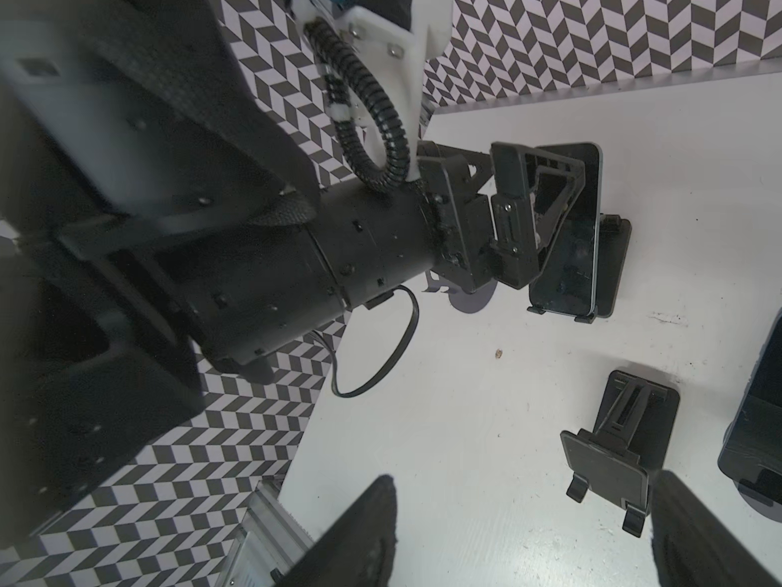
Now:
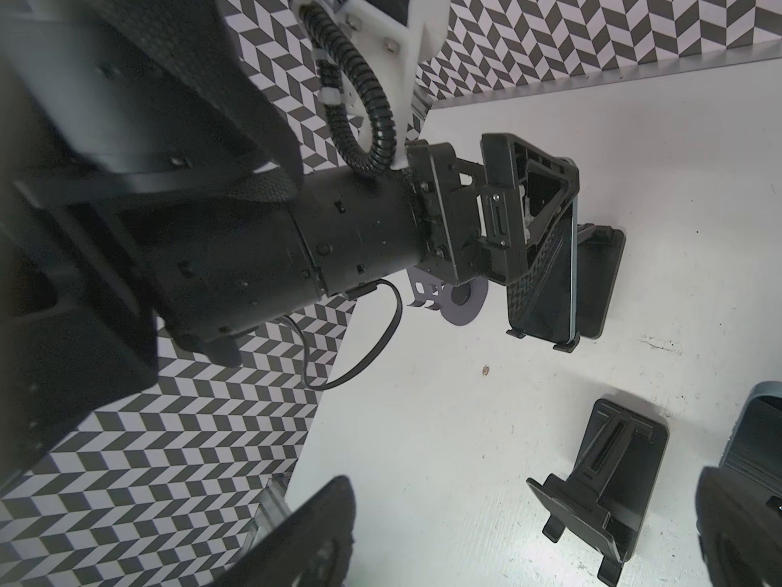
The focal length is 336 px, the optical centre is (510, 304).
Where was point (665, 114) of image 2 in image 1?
[662, 119]
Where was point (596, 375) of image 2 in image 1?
[609, 350]
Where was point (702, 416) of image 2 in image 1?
[710, 379]
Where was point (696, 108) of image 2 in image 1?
[689, 115]
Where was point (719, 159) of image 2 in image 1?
[712, 157]
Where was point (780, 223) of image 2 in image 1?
[768, 210]
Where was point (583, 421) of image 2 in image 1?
[598, 392]
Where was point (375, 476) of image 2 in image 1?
[383, 467]
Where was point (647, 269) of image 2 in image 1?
[653, 253]
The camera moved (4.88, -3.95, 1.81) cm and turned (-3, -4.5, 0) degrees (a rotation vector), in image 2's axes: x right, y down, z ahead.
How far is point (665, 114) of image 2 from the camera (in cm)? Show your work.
In image 1: (662, 119)
Lens distortion: small, but non-square pixels can throw off triangulation
Depth by eye ~ 37.4 cm
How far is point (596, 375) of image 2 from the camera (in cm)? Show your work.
In image 1: (609, 350)
Lens distortion: small
With the camera's turn undone = (609, 350) rotated by (3, 4.5, 0) degrees = (638, 333)
Disparity in x = 638 - 596 = 42 px
Pixels from centre = 638 - 510 = 128 px
Depth = (focal length * move right - pixels from centre * move ahead) / disparity = (336 * 4.88 - 128 * 1.81) / 42 = (1639.68 - 231.68) / 42 = 1408 / 42 = 33.5 cm
